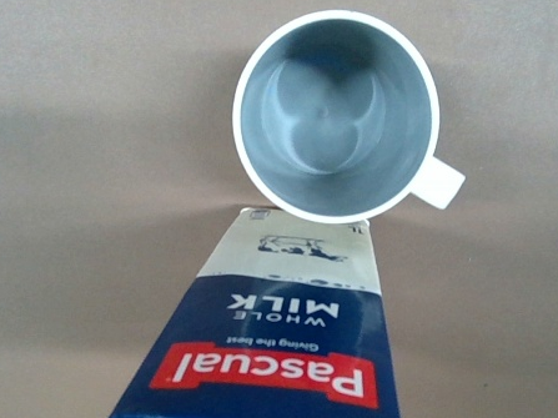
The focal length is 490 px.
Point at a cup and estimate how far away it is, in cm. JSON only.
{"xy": [336, 111], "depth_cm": 27.2}
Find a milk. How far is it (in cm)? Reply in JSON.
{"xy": [271, 345], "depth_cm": 13.6}
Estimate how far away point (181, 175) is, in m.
0.291
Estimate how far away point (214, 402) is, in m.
0.115
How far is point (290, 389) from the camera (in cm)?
12.0
